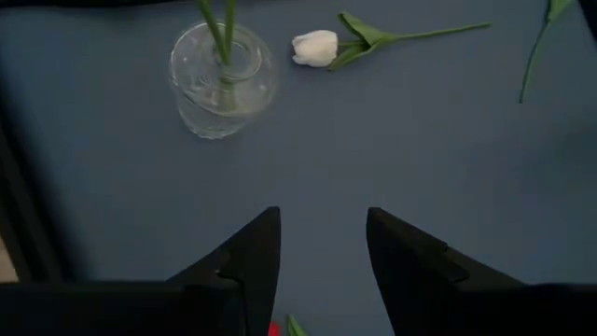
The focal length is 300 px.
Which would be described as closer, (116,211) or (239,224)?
(116,211)

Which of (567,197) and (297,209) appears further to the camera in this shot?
(567,197)

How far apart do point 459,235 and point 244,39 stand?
31.3cm

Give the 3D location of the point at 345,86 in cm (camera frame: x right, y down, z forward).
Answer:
(4.8, -8.9, 31.9)

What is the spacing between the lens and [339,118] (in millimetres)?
310

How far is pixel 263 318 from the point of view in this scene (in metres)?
0.077

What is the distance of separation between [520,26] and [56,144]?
0.608m

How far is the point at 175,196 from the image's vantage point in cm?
23.8

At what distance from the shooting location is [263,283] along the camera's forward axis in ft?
0.245

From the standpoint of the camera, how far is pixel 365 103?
0.325m

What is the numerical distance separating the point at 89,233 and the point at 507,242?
0.445m

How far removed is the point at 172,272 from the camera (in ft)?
0.749

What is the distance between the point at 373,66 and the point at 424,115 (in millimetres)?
85

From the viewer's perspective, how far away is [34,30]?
21.6cm

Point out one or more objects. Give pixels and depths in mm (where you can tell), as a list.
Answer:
- white tulip [315, 49]: 287 mm
- small glass vase [221, 79]

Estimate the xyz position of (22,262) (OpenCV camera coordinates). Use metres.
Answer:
(-0.174, 0.058, 0.187)

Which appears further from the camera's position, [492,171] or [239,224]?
[492,171]

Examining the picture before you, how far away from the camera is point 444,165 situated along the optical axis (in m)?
0.356
